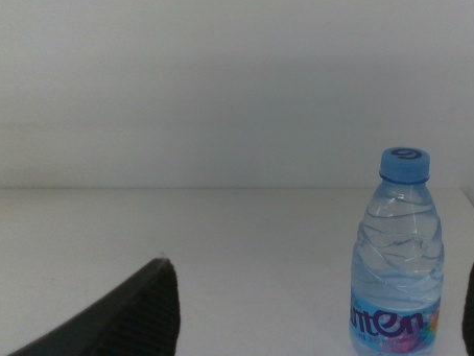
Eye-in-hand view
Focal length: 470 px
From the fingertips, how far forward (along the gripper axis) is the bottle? 170 mm
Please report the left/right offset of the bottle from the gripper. 59 mm to the right
